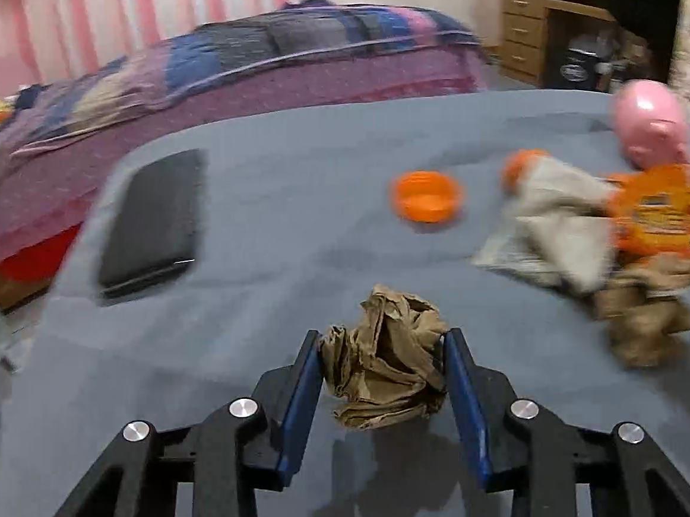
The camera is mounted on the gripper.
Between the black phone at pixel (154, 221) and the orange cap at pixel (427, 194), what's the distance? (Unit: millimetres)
195 millimetres

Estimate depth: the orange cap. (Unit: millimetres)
241 millimetres

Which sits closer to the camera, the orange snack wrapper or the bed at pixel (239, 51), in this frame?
the orange snack wrapper

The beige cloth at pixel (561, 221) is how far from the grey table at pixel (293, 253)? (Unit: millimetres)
156 millimetres

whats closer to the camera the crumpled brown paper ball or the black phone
the crumpled brown paper ball

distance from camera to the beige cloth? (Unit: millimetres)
189 millimetres

